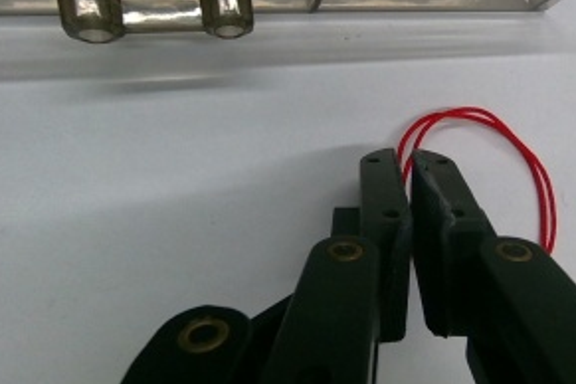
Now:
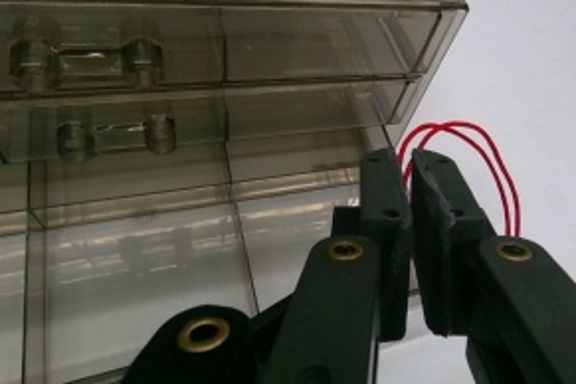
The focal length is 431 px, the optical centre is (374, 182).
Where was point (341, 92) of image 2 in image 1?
out of view
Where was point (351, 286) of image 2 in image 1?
on the gripper
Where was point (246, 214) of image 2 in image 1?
out of view
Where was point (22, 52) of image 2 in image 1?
moved
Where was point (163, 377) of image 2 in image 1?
on the gripper
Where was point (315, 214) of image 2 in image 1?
out of view
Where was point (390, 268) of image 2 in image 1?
on the gripper
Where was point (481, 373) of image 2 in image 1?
on the gripper
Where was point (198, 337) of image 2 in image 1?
on the gripper
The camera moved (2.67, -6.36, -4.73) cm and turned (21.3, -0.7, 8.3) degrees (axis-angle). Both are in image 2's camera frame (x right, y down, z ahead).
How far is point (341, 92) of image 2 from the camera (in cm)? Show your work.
In image 1: out of view, so can't triangulate
Depth by eye ≈ 16.9 cm
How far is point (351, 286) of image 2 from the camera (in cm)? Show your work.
In image 1: it moves with the camera, so can't triangulate
Depth by eye ≈ 6.7 cm
